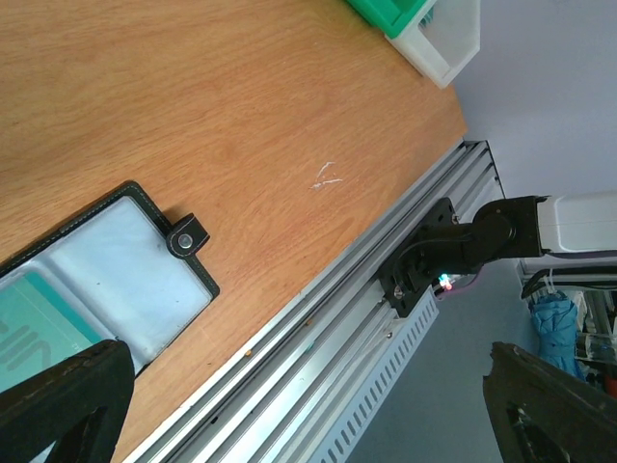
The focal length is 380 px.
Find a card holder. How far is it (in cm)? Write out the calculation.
Pixel: (119, 274)
Edge pixels: (51, 232), (141, 368)
Size in the image = √((141 - 51)² + (368 - 232)²) = 163 px
Physical size ≈ 10.1 cm
Depth = focal length · physical size / size in the image = 380 · 10.1 / 163 = 23.5 cm
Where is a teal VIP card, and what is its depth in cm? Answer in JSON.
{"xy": [43, 332], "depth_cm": 20.7}
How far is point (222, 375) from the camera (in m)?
0.291
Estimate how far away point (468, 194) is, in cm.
61.2
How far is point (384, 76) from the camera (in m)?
0.480
